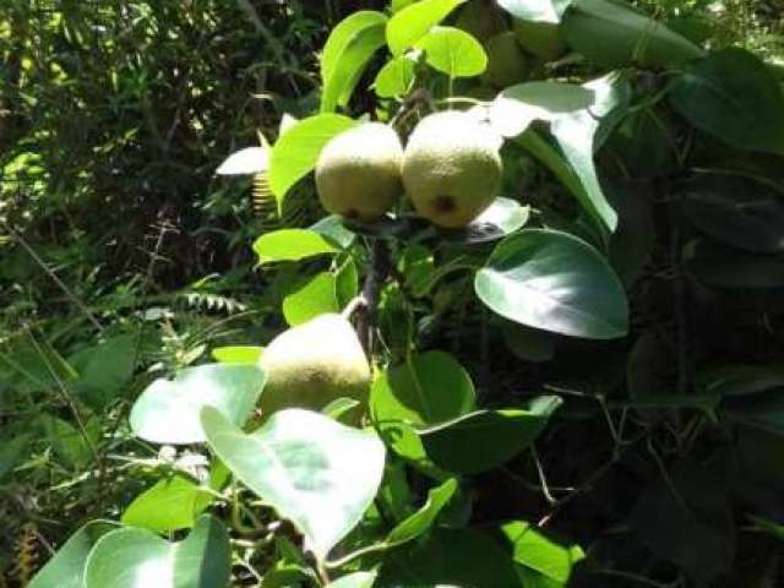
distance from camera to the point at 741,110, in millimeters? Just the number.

1185

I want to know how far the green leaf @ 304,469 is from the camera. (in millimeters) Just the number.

912

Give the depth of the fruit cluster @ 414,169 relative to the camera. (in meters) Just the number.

1.077

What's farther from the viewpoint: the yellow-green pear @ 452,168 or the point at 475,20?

point at 475,20

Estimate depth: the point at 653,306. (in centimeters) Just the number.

120.4

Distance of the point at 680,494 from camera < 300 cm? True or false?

true

